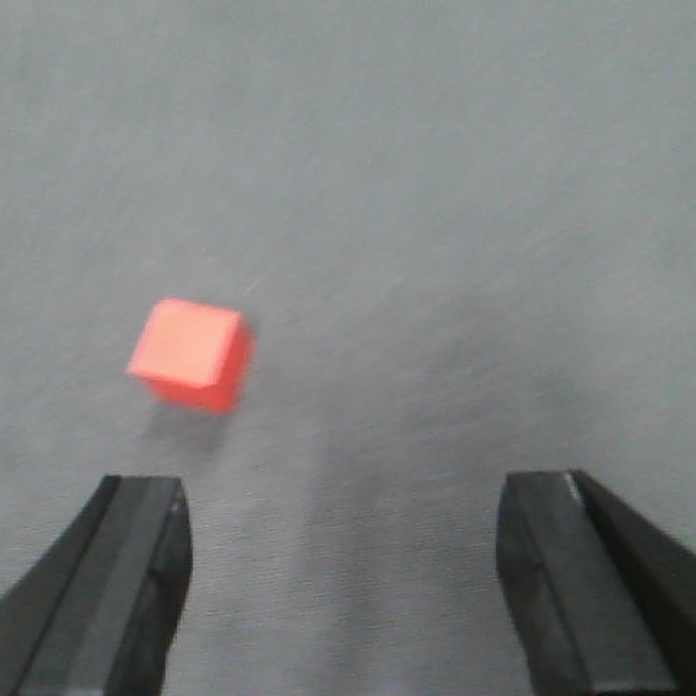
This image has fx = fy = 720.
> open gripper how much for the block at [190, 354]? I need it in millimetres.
51 millimetres
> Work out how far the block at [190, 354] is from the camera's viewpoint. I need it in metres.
0.305 metres
